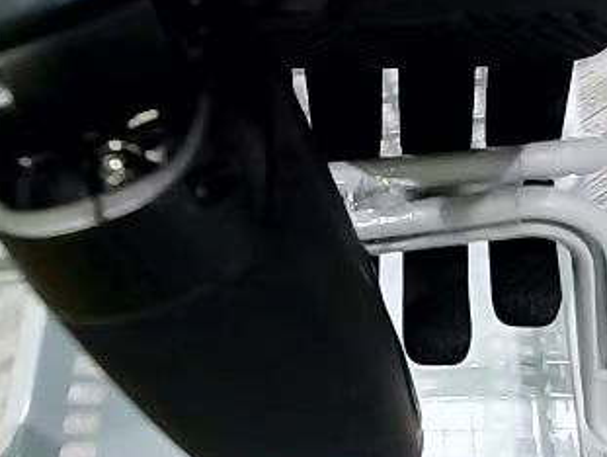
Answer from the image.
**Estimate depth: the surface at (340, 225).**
68 mm

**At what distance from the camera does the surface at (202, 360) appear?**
64 mm

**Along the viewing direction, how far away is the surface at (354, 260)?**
70 mm

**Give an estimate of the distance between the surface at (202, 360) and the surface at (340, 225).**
21 mm

